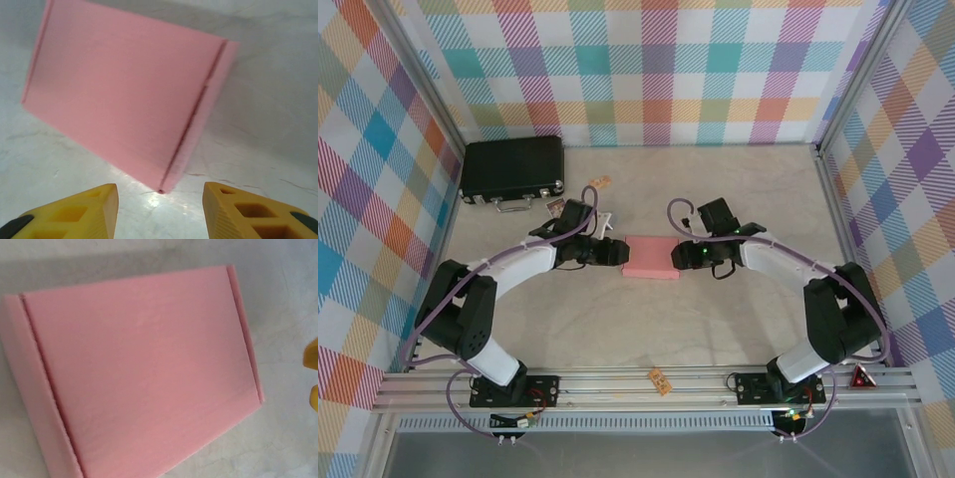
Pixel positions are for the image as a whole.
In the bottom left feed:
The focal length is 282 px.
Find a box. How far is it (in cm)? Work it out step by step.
Position in the image: (140, 377)
Edges: (111, 281), (157, 476)
Size in the image = sqrt((157 - 111)^2 + (476 - 281)^2) = 200 px
Physical size ≈ 9.9 cm
Distance = focal length * physical size / size in the image = 282 * 9.9 / 200 = 14.0 cm
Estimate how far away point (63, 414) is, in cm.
11.8
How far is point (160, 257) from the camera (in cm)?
21.2
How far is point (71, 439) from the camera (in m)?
0.120
